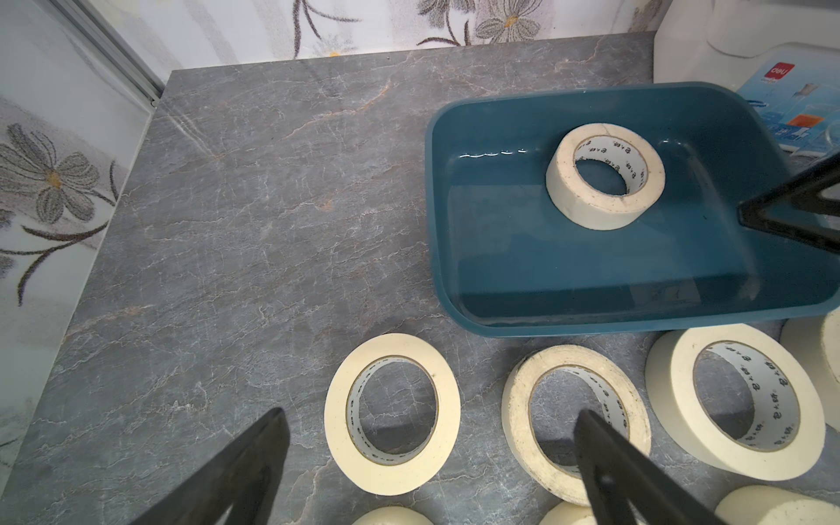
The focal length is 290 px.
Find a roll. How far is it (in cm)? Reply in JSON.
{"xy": [608, 143], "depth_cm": 34.4}
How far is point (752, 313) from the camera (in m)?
0.230
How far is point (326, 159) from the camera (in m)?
0.398
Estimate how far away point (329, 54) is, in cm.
47.6
